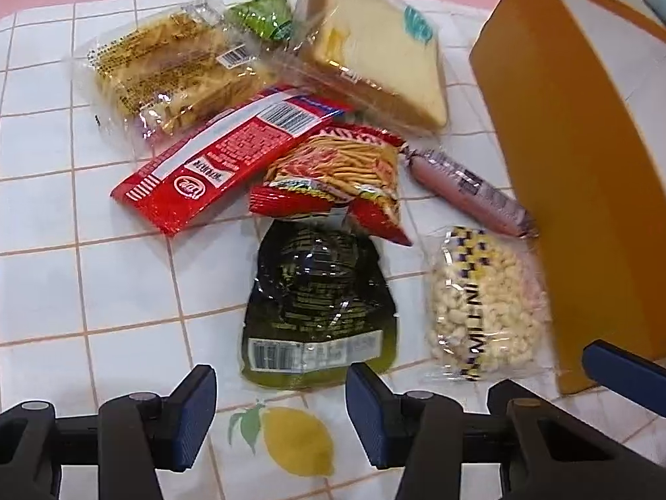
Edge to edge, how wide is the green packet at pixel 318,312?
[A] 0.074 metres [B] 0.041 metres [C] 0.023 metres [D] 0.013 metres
[A] 0.074 metres
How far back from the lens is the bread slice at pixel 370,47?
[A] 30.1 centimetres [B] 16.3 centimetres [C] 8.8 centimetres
[A] 30.1 centimetres
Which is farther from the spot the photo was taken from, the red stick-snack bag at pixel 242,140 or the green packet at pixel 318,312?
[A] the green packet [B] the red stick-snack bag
[B] the red stick-snack bag
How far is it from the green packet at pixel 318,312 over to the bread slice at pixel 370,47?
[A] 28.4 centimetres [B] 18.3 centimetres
[B] 18.3 centimetres
